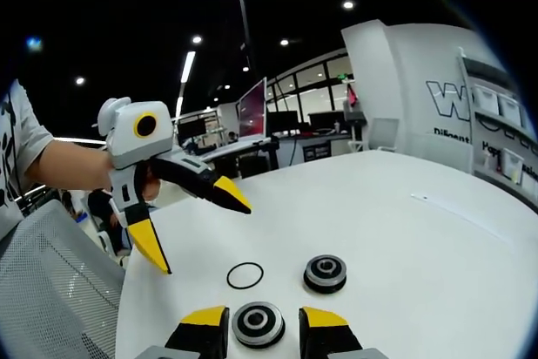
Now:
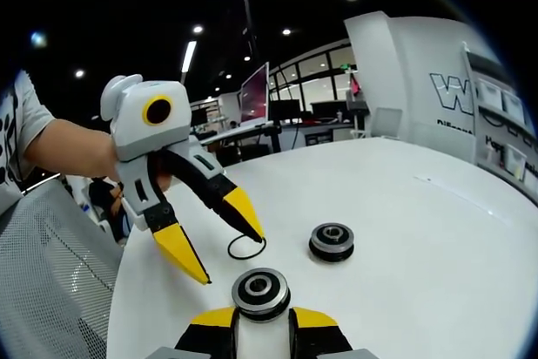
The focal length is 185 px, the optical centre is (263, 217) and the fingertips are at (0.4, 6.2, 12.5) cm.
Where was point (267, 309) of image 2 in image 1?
[263, 341]
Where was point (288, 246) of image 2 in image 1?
[284, 276]
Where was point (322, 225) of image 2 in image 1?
[316, 257]
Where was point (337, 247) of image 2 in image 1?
[330, 280]
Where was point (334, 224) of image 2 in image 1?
[328, 256]
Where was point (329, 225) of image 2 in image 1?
[323, 257]
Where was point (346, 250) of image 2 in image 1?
[339, 283]
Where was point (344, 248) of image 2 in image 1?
[337, 281]
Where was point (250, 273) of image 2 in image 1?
[248, 306]
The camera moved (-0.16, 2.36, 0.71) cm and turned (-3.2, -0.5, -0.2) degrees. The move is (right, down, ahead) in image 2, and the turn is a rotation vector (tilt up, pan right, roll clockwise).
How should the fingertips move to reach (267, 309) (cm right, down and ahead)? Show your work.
Same point in image 1: (263, 341)
Lens distortion: too large to triangulate
Depth ≈ 11.2 cm
Right of the camera ≈ 0.2 cm
Down from the camera ≈ 6.1 cm
From the fingertips = (right, down, depth) - fingertips = (0.2, 6.1, 11.2) - (0.4, 6.2, 12.5) = (-0.2, -0.1, -1.3) cm
Is that point where the fingertips would close? yes
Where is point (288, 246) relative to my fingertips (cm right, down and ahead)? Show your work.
Same point in image 1: (284, 276)
Lens distortion: too large to triangulate
Depth ≈ 19.1 cm
Right of the camera = (x - centre x) × depth / focal length = (288 - 263) × 19.1 / 185 = 2.6 cm
Down from the camera = (y - centre y) × depth / focal length = (246 - 217) × 19.1 / 185 = 3.0 cm
From the fingertips = (right, down, depth) - fingertips = (2.6, 3.0, 19.1) - (0.4, 6.2, 12.5) = (2.2, -3.2, 6.6) cm
Is that point where the fingertips would close? no
